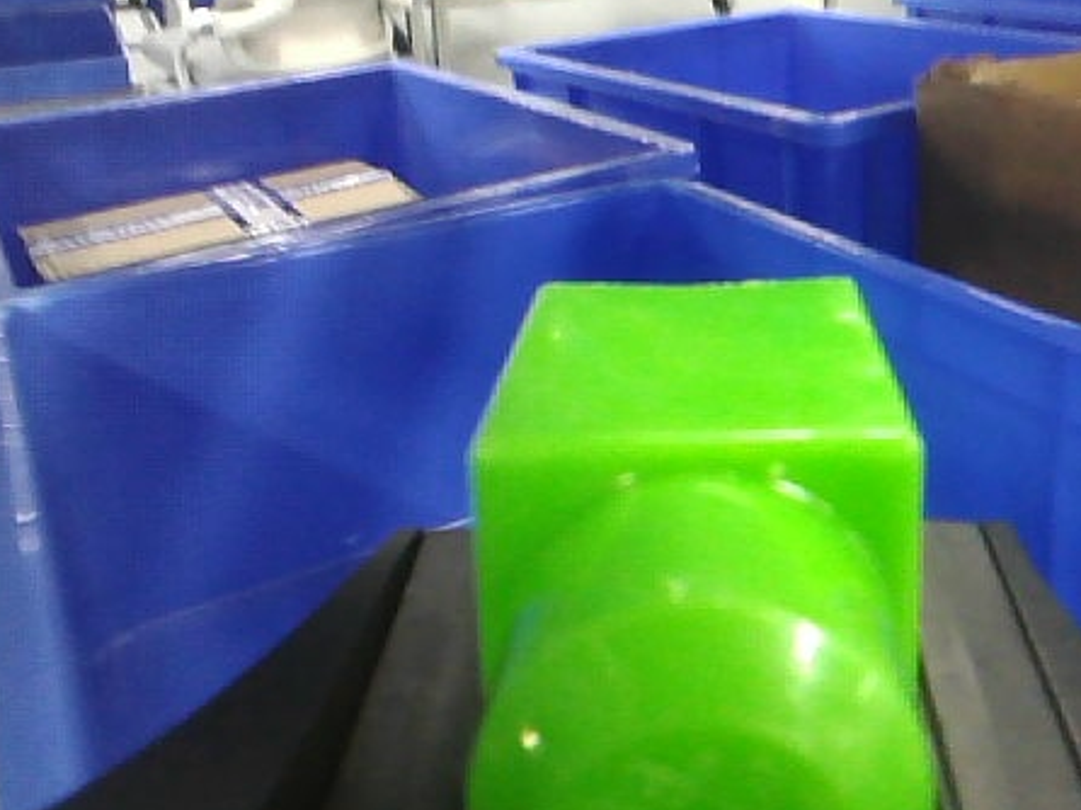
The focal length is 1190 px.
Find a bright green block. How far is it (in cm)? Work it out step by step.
Pixel: (699, 461)
Endpoints: (481, 589), (917, 589)
Span in the image = 917 - 481 = 436 px
Real span ~ 3.1 cm
Depth = focal length * real span / span in the image = 1190 * 3.1 / 436 = 8.5 cm
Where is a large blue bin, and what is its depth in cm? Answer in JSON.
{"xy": [204, 437], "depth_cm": 50.6}
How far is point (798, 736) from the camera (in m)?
0.069
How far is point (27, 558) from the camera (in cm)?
30.2
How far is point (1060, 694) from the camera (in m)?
0.078
